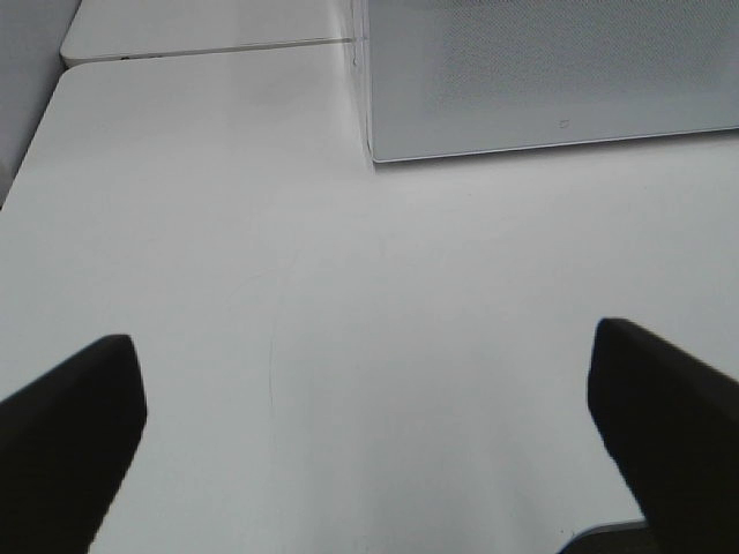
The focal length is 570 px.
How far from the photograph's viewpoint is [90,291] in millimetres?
467

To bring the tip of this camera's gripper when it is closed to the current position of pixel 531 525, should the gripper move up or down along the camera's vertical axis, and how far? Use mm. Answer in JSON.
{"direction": "down", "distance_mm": 129}

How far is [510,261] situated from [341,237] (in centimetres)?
14.5

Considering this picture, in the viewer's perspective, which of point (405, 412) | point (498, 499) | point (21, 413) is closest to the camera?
point (21, 413)

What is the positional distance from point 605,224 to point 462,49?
0.632 ft

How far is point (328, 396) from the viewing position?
0.397 m

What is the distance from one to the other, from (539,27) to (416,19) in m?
0.099

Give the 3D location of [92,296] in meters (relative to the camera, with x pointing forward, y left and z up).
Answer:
(0.464, 0.222, -0.036)

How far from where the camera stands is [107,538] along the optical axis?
0.342m

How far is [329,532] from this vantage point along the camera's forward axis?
1.114ft

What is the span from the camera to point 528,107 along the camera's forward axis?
1.649 feet

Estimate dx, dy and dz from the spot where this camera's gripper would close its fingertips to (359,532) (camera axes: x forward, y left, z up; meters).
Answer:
(0.218, 0.005, -0.134)

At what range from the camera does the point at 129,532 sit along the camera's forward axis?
13.54 inches

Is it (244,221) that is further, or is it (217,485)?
(244,221)

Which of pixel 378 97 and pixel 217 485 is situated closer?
pixel 217 485

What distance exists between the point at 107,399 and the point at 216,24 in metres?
0.732

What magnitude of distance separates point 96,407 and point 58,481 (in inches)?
0.56

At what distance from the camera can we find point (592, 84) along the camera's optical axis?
0.493m

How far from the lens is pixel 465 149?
20.95 inches

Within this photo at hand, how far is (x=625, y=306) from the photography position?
43.6cm

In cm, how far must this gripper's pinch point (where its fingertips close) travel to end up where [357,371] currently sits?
29.3

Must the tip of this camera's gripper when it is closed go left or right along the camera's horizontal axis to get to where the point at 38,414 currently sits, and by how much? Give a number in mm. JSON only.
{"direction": "left", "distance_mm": 50}

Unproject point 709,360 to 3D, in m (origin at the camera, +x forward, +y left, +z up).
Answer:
(0.404, -0.240, -0.077)

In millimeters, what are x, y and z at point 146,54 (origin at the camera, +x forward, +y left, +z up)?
(707, 272, 242)

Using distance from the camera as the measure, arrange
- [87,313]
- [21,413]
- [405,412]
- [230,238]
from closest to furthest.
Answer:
[21,413] < [405,412] < [87,313] < [230,238]

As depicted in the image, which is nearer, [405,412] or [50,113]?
[405,412]

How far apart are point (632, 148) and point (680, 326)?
0.673 ft
